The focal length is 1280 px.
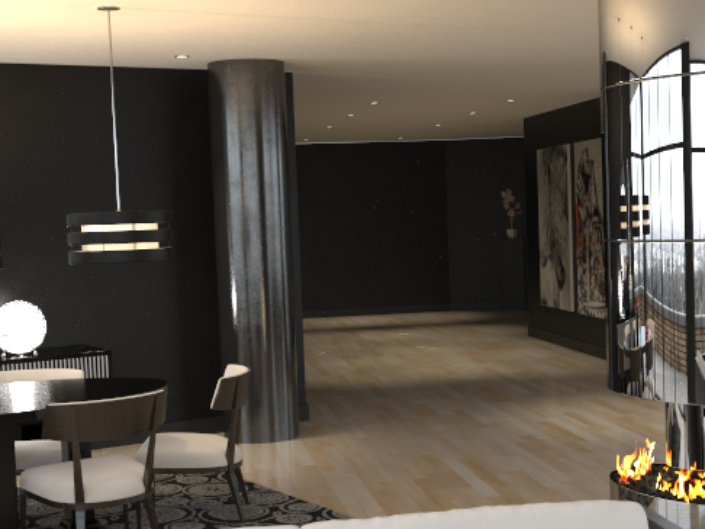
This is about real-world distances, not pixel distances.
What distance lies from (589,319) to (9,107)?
711cm

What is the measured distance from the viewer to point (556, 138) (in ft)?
48.2

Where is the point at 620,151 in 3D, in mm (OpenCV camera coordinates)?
(1011, -426, 4815)

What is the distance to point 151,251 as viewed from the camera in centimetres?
659

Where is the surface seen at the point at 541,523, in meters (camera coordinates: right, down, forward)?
(0.52, 0.71, 3.45)

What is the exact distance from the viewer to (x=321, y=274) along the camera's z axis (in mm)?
20196

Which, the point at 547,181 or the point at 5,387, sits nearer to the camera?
the point at 5,387

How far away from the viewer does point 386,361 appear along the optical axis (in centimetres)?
1391

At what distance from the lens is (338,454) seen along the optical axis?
28.4 feet

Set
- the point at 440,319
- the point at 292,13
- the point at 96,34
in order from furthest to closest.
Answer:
the point at 440,319, the point at 96,34, the point at 292,13

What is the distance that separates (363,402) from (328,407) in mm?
386

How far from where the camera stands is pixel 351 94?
1211 centimetres

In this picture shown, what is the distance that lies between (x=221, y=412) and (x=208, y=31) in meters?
3.25

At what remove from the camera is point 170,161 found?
9.51 metres

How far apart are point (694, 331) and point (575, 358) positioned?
9050mm

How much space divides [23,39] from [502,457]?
13.0 ft

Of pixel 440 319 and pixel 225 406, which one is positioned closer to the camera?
pixel 225 406

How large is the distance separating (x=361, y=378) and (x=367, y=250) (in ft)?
25.8

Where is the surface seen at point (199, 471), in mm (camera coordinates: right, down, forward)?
(-798, 1085, 6694)

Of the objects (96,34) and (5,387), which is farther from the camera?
(96,34)

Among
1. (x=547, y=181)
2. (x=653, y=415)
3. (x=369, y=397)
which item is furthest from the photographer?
(x=547, y=181)

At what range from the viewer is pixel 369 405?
1081 cm

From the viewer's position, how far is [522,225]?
20.3m
